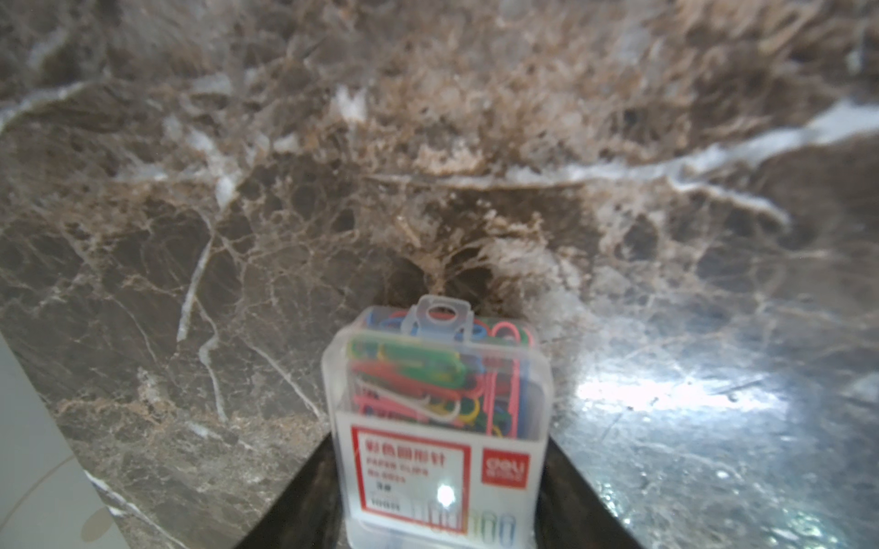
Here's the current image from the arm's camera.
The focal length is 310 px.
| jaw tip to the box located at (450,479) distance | 2.5 cm. |
